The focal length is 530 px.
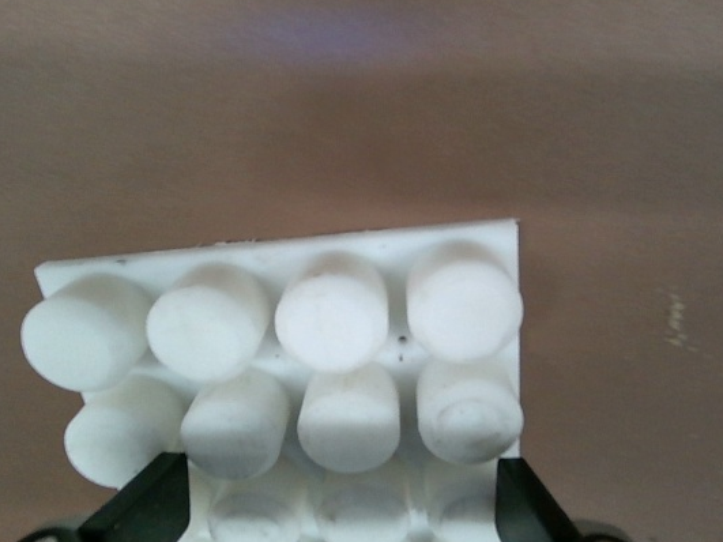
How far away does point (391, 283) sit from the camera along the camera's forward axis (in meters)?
0.136

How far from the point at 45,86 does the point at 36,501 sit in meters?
0.138

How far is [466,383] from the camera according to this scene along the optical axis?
0.128m

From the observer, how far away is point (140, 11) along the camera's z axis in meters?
0.125

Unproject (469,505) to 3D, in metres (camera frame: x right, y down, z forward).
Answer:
(0.029, 0.064, 0.143)

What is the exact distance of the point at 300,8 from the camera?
12.3 centimetres

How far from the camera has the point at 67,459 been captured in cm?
17.6

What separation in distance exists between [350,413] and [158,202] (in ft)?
0.247

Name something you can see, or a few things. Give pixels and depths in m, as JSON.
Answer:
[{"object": "brown table", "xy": [651, 117], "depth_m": 0.127}]

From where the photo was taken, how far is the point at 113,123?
0.135 m

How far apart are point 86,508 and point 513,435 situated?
148 millimetres

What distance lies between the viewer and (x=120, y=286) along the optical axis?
0.138m

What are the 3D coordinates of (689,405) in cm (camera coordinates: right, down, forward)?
(10.0, 4.1, 15.6)

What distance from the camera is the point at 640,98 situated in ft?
0.412

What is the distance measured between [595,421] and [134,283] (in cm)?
14.0
